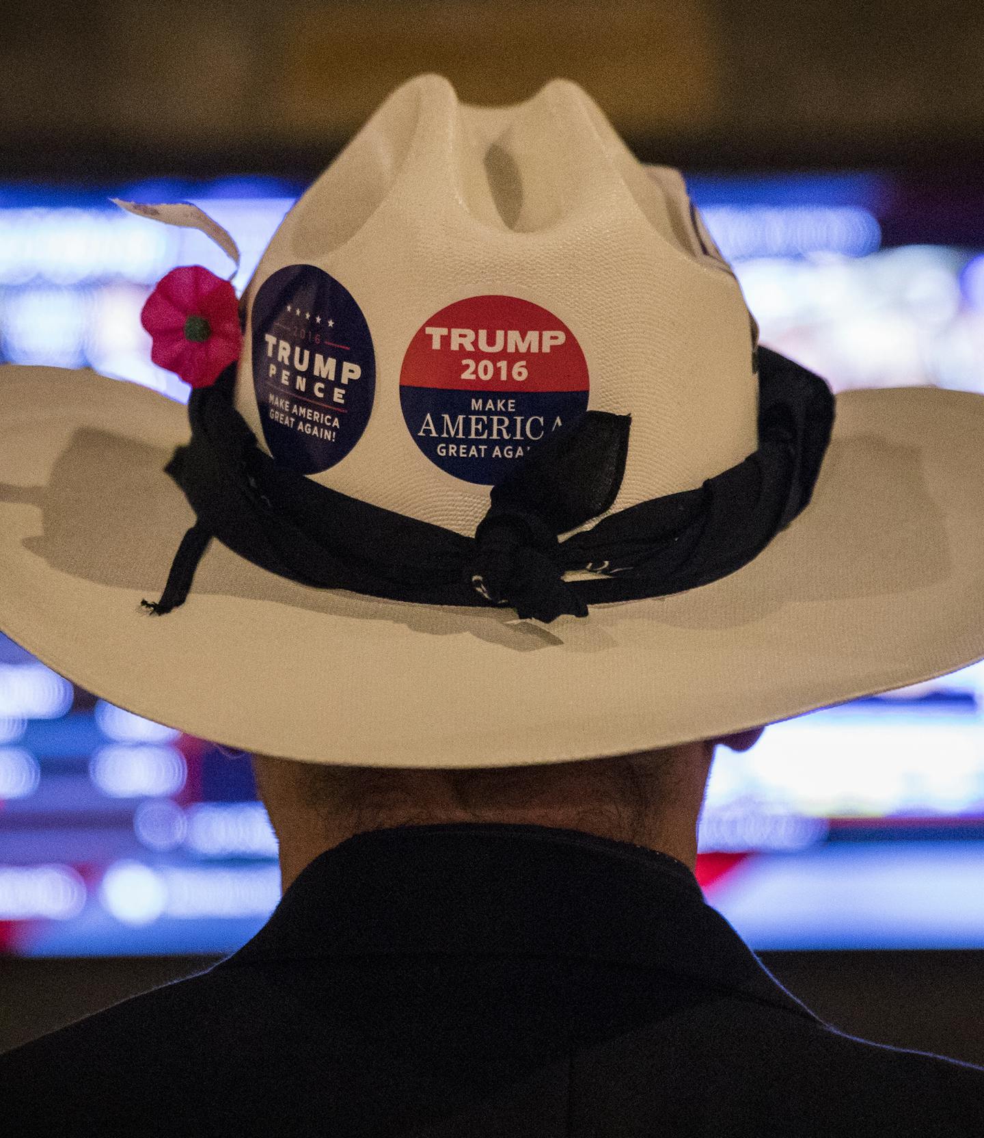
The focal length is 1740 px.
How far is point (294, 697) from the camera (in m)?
0.589
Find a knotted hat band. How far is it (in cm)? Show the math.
Pixel: (512, 519)
Opposite edges: (188, 531), (808, 496)
Size in pixels = √((808 − 188)² + (531 − 496)²) = 621 px
Physical size ≈ 22.2 cm
Depth = focal length × physical size / size in pixels = 1740 × 22.2 / 621 = 62.2 cm
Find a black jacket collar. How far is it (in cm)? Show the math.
Pixel: (510, 905)
Opposite edges: (292, 887), (814, 1019)
Size in pixels = √((814 − 292)² + (1019 − 887)²) = 538 px
Physical size ≈ 17.4 cm
Depth = focal length × physical size / size in pixels = 1740 × 17.4 / 538 = 56.3 cm
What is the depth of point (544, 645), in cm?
60.3
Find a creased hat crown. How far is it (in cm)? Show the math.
Pixel: (494, 303)
Opposite edges: (248, 312), (744, 303)
Size in pixels = √((744 − 248)² + (312 − 303)²) = 496 px
Physical size ≈ 17.5 cm
Depth = focal length × physical size / size in pixels = 1740 × 17.5 / 496 = 61.4 cm
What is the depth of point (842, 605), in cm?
64.0
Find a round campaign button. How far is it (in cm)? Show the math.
Pixel: (309, 368)
Opposite edges: (303, 265), (318, 470)
Size in pixels = √((318 − 303)² + (470 − 265)²) = 206 px
Physical size ≈ 7.3 cm
Depth = focal length × physical size / size in pixels = 1740 × 7.3 / 206 = 61.7 cm
